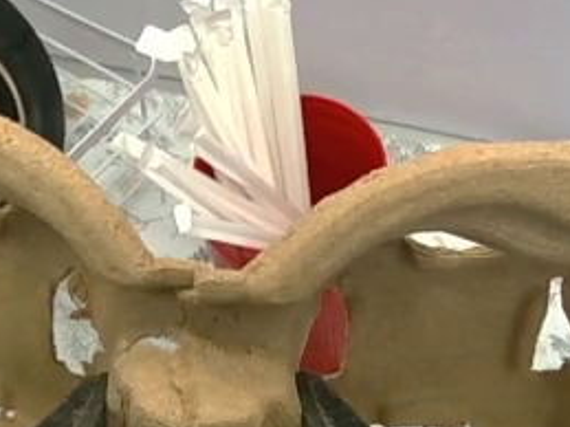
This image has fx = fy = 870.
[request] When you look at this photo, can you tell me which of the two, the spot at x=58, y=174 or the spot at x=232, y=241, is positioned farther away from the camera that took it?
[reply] the spot at x=232, y=241
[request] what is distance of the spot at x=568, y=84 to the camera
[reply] around 60.2cm
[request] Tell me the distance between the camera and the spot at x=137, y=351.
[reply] around 12.3cm
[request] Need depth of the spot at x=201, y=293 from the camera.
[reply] around 11.7cm
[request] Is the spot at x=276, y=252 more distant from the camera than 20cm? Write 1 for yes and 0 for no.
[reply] 0
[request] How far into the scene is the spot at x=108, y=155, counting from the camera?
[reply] around 68.1cm
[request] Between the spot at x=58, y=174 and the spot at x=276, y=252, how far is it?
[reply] around 3.0cm
